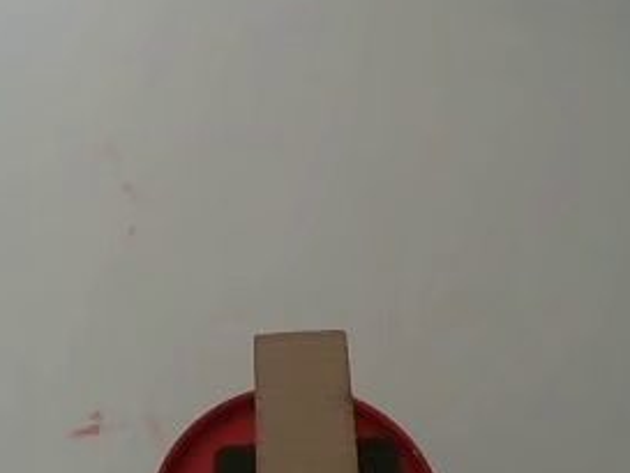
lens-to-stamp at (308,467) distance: 16 cm
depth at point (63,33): 29 cm
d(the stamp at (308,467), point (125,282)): 10 cm
